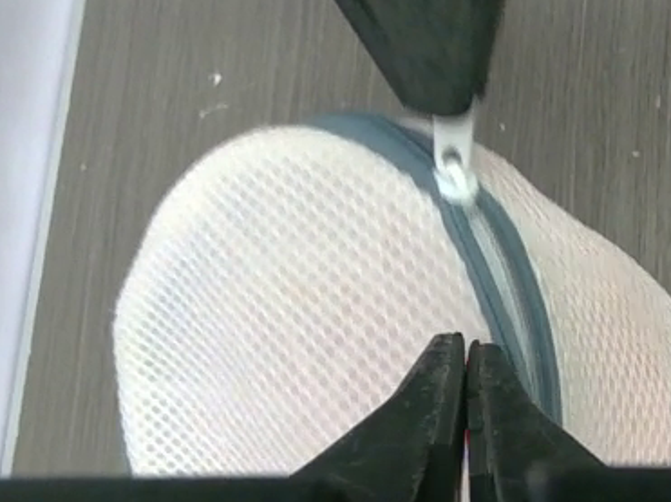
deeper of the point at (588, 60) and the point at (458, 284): point at (588, 60)
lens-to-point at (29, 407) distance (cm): 45.0
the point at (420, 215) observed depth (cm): 16.2
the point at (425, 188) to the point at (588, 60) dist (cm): 17.4
